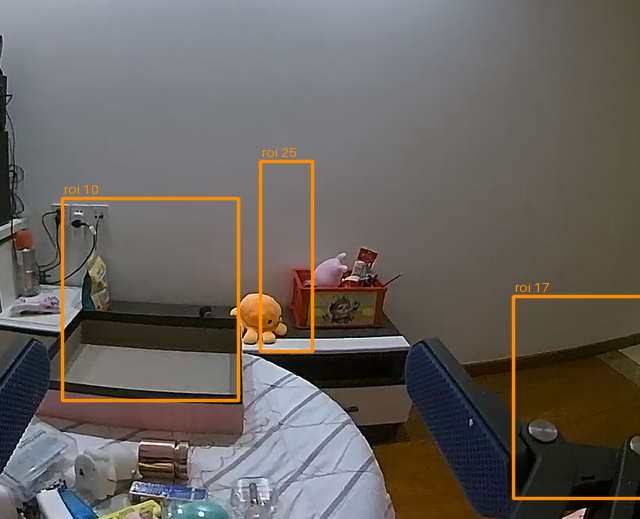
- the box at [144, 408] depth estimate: 0.46 m
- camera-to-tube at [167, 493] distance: 0.36 m
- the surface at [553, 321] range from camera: 2.07 m
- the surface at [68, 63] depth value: 1.29 m
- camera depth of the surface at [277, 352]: 1.36 m
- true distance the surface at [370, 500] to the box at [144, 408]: 0.28 m
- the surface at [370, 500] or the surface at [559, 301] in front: the surface at [370, 500]
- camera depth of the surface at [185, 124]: 1.46 m
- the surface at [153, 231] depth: 1.54 m
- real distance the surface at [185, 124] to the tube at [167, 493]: 1.36 m
